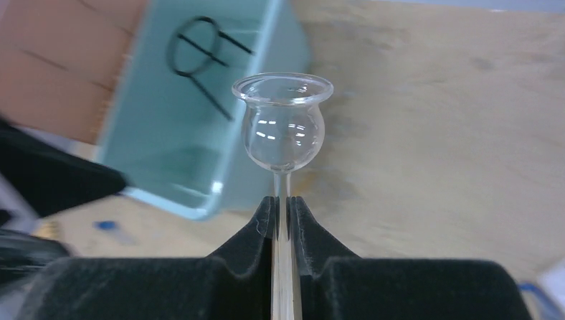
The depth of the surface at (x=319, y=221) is 16 inches.
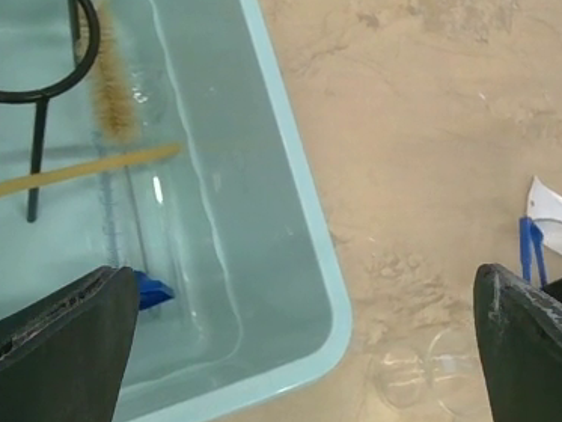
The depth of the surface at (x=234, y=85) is 14 inches.
